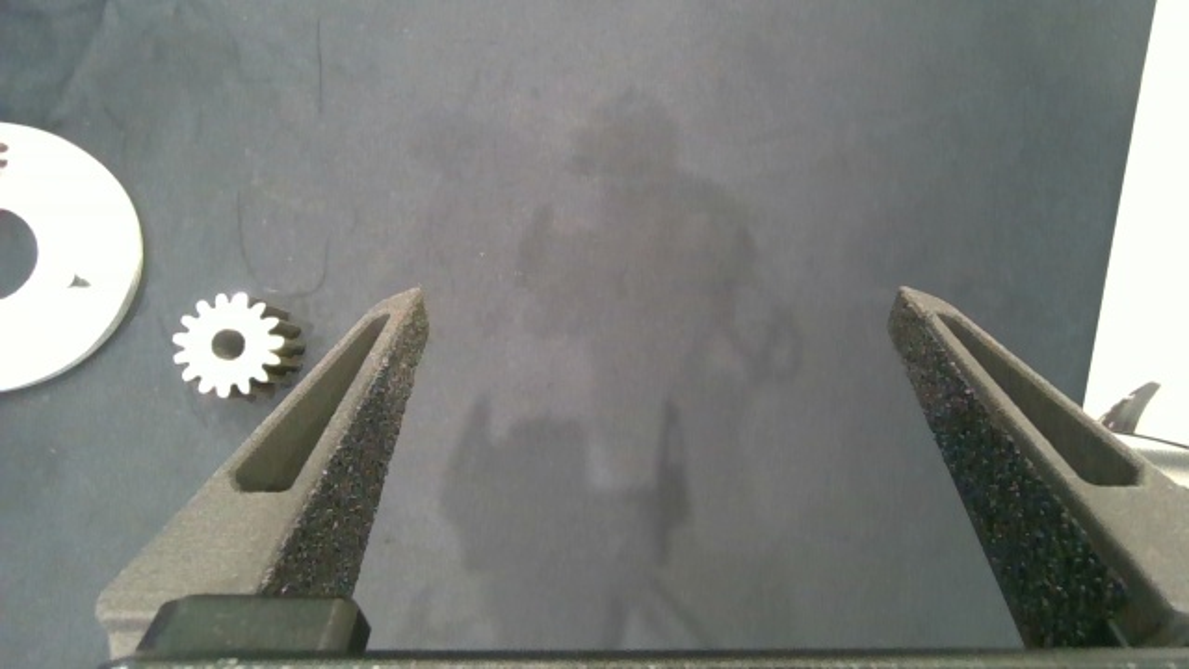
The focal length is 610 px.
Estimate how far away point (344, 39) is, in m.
0.34
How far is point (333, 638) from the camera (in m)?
0.06
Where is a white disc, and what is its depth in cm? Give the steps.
Location: (64, 309)
Opposite edges: (71, 144), (71, 367)
Apparent size = 367 - 144 = 223 px
Physical size: about 11.6 cm
Depth = focal length * physical size / apparent size = 610 * 11.6 / 223 = 31.7 cm
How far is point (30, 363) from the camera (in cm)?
29.9
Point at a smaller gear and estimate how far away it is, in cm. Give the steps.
Location: (242, 352)
Opposite edges: (238, 294), (238, 394)
Apparent size = 394 - 294 = 100 px
Physical size: about 4.9 cm
Depth = focal length * physical size / apparent size = 610 * 4.9 / 100 = 29.9 cm
